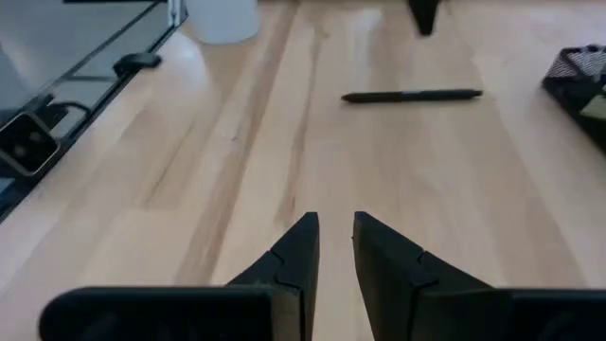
Question: The gripper needs to line up with the black pen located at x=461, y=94; what side-to-side move does that take?
Answer: Estimate: 15.1 cm to the right.

Question: Estimate the vertical offset, in the end effector's frame, from the end-effector axis to the black pen.
Answer: Just 2.1 cm up.

Question: how much further does the gripper need to advance to be level with the black pen
Answer: About 22.7 cm along the axis.

